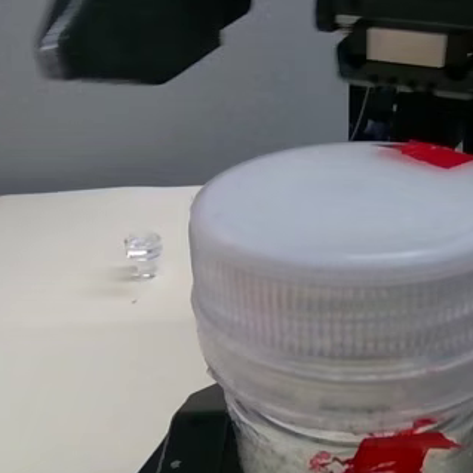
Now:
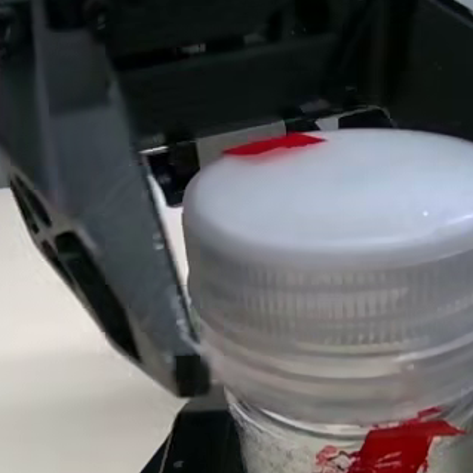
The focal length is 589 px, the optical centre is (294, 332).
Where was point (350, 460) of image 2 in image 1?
moved
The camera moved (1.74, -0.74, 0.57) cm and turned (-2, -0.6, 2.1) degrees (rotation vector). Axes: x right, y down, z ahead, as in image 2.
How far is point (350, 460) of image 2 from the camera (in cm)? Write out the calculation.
Match in image 1: it moved, so can't triangulate
Estimated depth ≈ 6.4 cm
